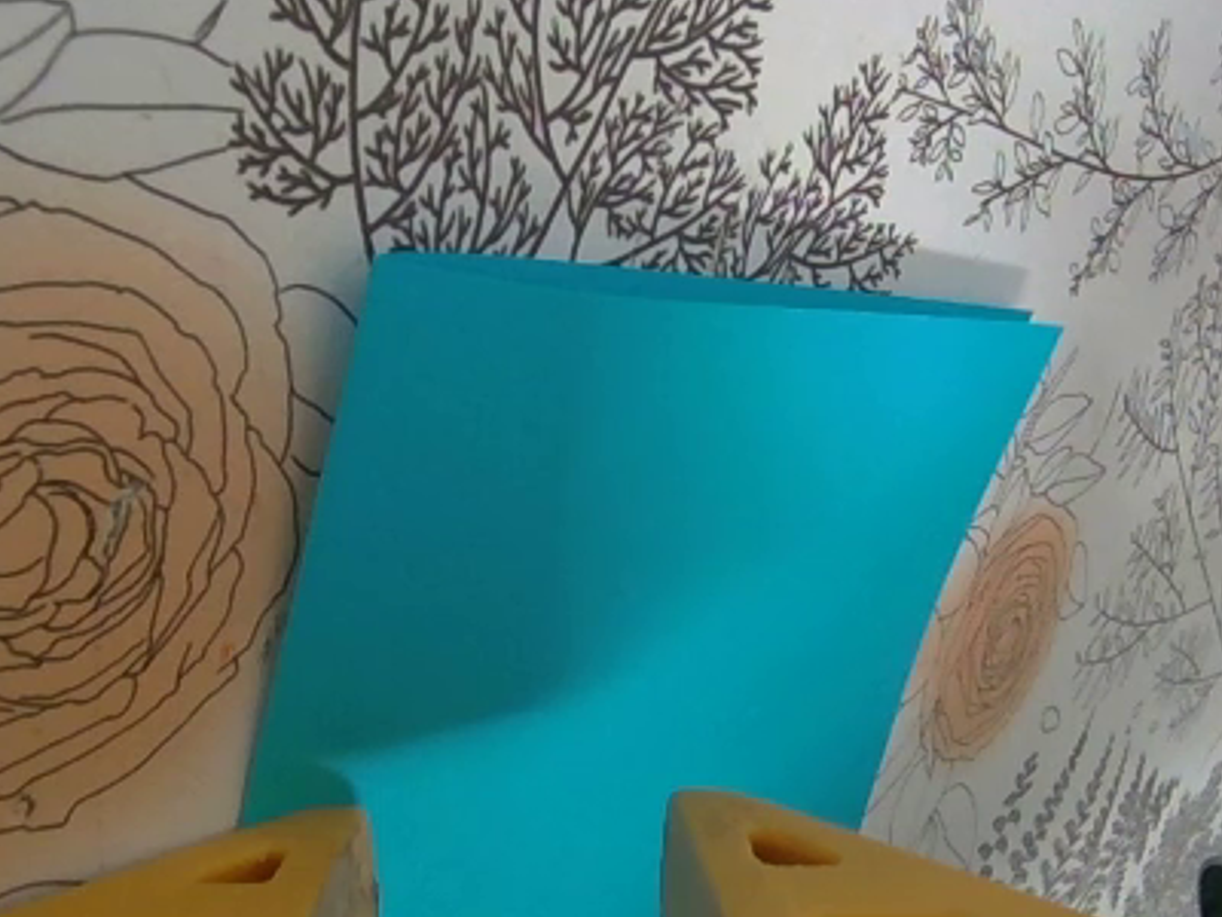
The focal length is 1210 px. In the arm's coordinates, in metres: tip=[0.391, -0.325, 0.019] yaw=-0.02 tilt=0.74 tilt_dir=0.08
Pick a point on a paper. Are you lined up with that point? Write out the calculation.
Paper: at (655, 502)
Where the gripper would land if it went straight down: (462, 817)
Error right in the image ≈ 0.020 m
Error up in the image ≈ 0.022 m
Image right, in the arm's axes = (cos(yaw), sin(yaw)) = (cos(-0.02), sin(-0.02)) = (1.000, -0.020)
Image up, in the arm's axes = (-sin(yaw), cos(yaw)) = (0.020, 1.000)
Move = error right × image right + error up × image up = 0.020 × (1.000, -0.020) + 0.022 × (0.020, 1.000) = (0.020, 0.022) m
Goal = tip + move = (0.391, -0.325) + (0.020, 0.022) = (0.411, -0.303) m
Distance to move = √(0.020² + 0.022²) = 0.030 m
Lined up (within 0.02 m)? 0.030 ≥ 0.02, so no
